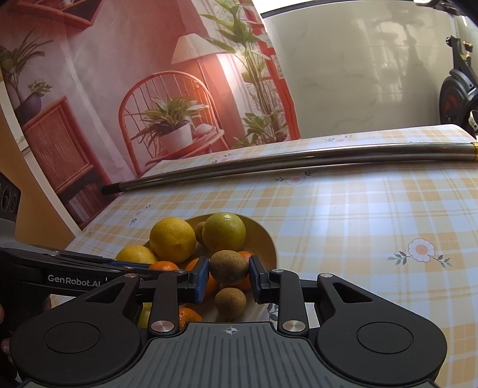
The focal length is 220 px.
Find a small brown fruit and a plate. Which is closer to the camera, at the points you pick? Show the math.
Small brown fruit: pixel (228, 267), depth: about 13.1 cm
Plate: pixel (269, 245), depth: about 20.8 cm
Compare the depths: 13.1 < 20.8
Closer to the camera: small brown fruit
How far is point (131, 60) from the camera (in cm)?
64.0
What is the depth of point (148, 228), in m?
0.37
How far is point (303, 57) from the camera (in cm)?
102.9
